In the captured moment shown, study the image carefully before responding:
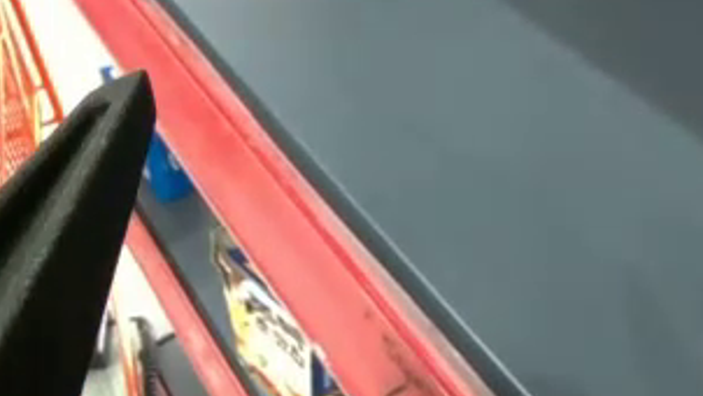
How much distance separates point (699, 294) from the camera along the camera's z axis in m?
0.241

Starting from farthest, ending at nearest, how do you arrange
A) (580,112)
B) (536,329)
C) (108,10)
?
(108,10), (580,112), (536,329)

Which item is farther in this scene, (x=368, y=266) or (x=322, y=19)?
(x=322, y=19)

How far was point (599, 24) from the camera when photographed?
329 mm

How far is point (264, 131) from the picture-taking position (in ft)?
1.000

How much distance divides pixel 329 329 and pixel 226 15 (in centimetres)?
15.1

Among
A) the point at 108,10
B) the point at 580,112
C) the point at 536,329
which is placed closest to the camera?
the point at 536,329

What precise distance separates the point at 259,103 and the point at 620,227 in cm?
14.6

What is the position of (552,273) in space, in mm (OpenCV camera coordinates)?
(66, 24, 249)

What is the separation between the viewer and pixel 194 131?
1.108ft

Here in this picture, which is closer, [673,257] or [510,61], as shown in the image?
[673,257]

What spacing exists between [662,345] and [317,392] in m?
0.357

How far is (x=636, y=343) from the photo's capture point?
0.232 m

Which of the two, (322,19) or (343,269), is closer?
(343,269)

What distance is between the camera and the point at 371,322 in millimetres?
258

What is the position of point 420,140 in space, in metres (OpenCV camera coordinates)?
(0.026, -0.022, 0.289)

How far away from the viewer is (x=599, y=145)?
283 mm

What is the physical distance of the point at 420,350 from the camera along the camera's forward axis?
9.48 inches

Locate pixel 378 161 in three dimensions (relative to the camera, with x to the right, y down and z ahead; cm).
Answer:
(1.0, -1.4, 28.4)

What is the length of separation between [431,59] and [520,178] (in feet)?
0.240

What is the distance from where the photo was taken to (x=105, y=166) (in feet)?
0.342

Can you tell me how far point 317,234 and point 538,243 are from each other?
7.7 centimetres

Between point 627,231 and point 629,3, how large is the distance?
132 mm
